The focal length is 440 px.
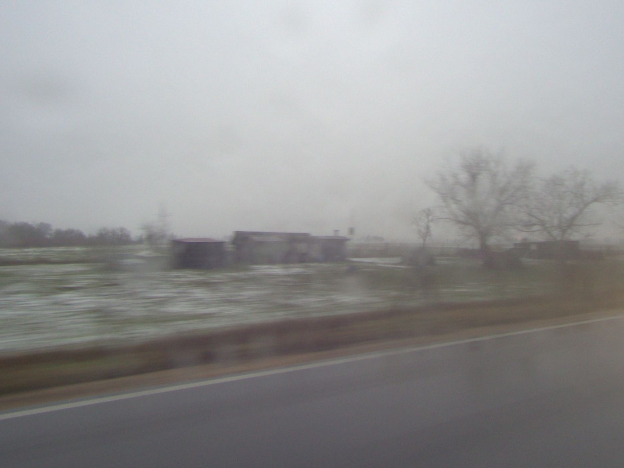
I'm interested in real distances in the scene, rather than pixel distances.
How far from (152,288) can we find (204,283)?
2864mm

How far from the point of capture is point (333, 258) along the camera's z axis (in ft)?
140

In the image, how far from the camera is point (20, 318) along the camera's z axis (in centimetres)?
1245

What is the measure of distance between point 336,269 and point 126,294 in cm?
1723

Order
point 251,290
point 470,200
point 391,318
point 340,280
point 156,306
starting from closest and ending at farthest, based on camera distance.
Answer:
point 391,318 → point 156,306 → point 251,290 → point 340,280 → point 470,200

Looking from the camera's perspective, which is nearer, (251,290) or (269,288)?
(251,290)

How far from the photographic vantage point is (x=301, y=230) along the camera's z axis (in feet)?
165

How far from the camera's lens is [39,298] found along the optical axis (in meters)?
17.1

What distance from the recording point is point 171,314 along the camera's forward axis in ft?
43.5

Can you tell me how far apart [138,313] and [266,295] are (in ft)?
19.4

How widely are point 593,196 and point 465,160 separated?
42.0 feet

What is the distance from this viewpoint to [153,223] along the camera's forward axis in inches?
1464

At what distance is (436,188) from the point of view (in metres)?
38.1

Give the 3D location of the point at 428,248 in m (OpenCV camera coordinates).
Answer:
(3.31, 0.40, 12.54)

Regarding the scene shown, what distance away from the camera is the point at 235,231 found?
46113 mm

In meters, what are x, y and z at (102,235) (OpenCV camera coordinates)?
(-10.91, 0.08, 22.64)

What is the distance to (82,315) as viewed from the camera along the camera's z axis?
12921 mm

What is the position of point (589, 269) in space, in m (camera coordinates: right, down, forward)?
(10.41, 1.28, 16.70)

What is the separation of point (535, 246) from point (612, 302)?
5693 cm

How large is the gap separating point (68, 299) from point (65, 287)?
380cm

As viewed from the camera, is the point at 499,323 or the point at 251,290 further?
the point at 251,290

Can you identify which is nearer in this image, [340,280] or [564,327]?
[564,327]

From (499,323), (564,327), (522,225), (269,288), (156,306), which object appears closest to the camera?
(564,327)
